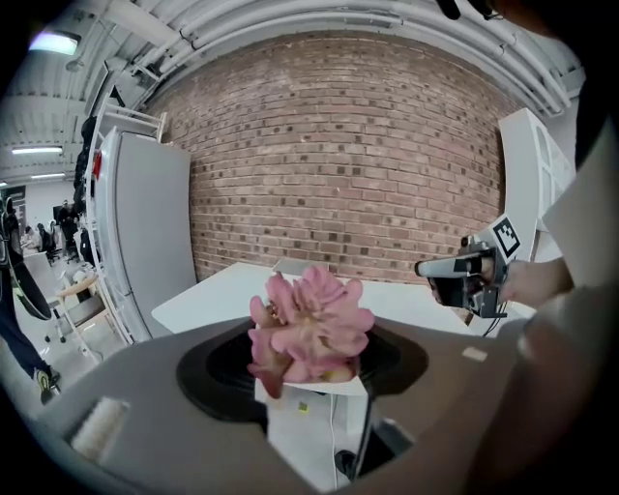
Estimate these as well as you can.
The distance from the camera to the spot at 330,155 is 0.688 m.
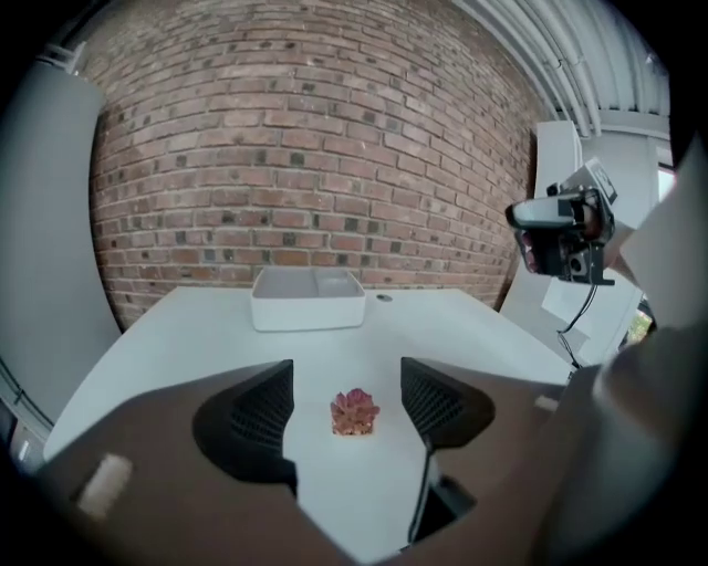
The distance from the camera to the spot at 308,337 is 0.355 m.
